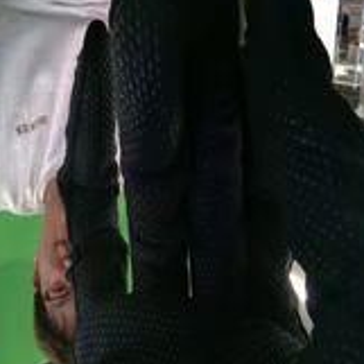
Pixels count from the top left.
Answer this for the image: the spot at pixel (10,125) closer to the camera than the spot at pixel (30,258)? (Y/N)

Y

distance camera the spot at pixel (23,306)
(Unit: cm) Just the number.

111.0

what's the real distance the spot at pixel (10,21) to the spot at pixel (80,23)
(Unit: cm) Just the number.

14.7

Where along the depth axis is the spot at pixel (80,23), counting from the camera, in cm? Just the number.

61.5

